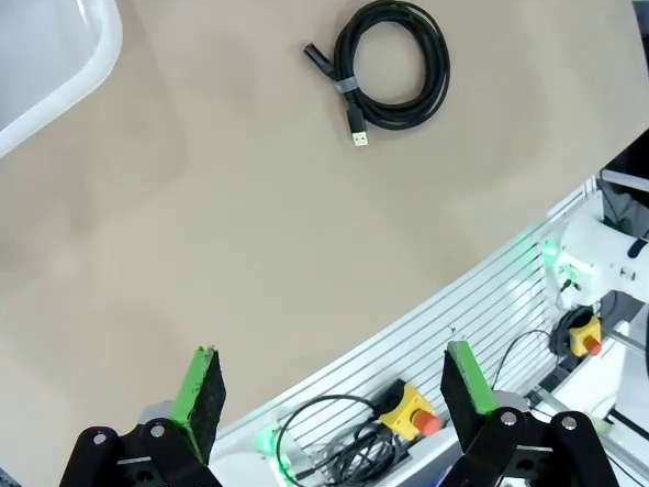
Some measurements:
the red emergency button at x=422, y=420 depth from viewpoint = 0.606 meters
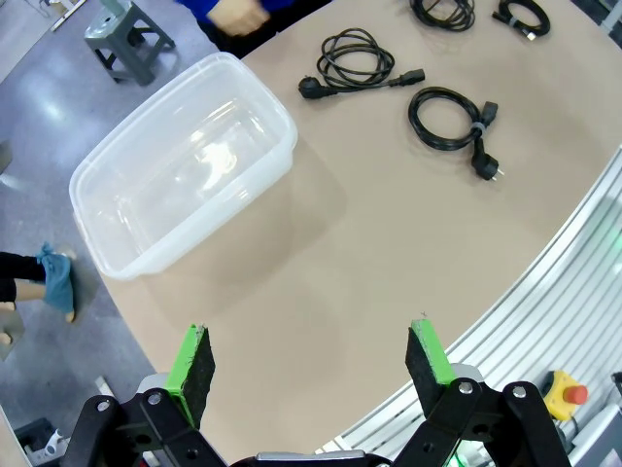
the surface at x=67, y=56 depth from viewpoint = 1.894 meters
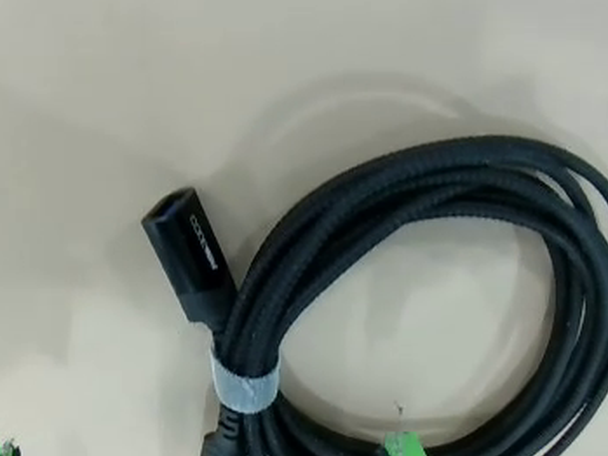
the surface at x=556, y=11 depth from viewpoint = 0.155 meters
